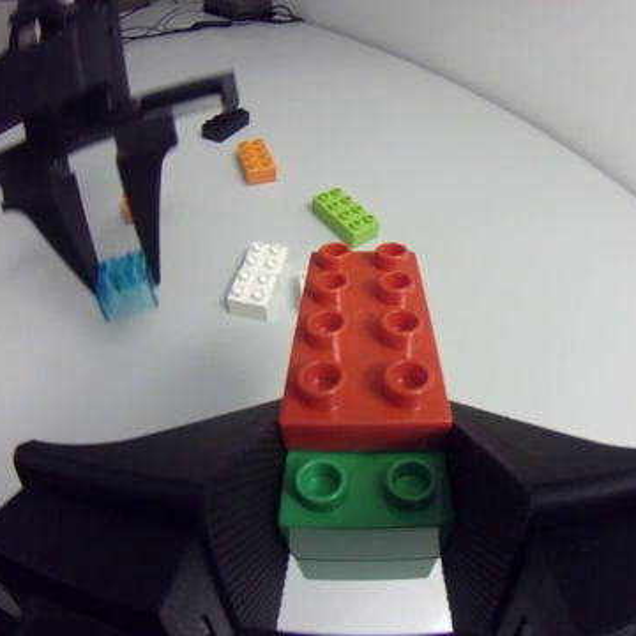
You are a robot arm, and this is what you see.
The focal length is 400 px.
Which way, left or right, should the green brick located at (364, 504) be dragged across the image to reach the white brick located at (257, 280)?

Left.

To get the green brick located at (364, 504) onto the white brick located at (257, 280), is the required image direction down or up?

Up.

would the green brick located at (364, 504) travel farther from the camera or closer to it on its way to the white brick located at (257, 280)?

Farther.

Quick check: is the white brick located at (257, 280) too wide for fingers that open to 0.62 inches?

Yes.

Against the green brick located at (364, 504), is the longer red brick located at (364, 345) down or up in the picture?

Up.

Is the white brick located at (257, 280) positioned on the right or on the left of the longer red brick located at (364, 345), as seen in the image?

Left.

